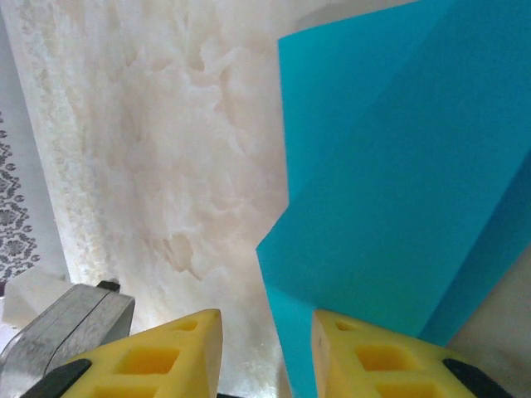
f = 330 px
The straight-line distance between the gripper tips and the paper @ (x=398, y=191) is 0.05 m.
